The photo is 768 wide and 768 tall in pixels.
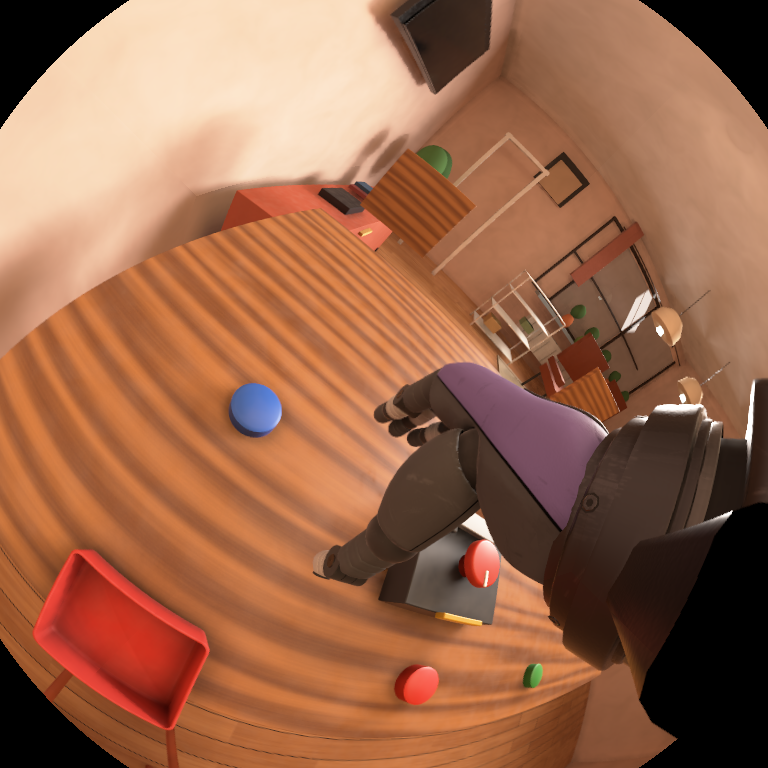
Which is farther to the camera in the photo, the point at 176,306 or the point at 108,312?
the point at 176,306

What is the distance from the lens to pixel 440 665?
23.9 cm

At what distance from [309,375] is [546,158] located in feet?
13.68

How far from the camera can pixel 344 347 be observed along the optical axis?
1.493 feet

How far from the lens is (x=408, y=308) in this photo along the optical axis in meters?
0.68

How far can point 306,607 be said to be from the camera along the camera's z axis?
0.699 ft

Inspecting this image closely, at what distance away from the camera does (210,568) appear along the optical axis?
0.18m

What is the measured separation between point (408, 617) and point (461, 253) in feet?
13.46

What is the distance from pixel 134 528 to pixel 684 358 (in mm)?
6539

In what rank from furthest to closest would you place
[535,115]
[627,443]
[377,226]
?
1. [535,115]
2. [377,226]
3. [627,443]

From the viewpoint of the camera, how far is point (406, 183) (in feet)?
3.30

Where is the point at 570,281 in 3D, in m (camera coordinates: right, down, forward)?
(2.742, -1.507, 3.253)

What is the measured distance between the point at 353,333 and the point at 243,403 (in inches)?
10.30

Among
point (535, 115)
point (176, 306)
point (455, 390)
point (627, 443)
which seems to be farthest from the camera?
point (535, 115)

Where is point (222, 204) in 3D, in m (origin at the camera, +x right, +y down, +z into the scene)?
(-0.877, -0.975, 1.108)

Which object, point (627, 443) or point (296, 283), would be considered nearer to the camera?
point (627, 443)

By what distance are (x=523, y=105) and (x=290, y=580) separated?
4570 mm

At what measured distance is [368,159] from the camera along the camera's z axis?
207.7 cm

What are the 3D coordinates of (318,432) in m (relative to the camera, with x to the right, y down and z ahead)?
(-0.083, 0.061, 0.342)

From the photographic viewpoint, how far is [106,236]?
56.5 cm

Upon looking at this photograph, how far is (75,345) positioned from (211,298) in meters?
0.20

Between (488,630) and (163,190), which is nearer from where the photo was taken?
(488,630)

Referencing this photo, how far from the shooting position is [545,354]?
3778 mm
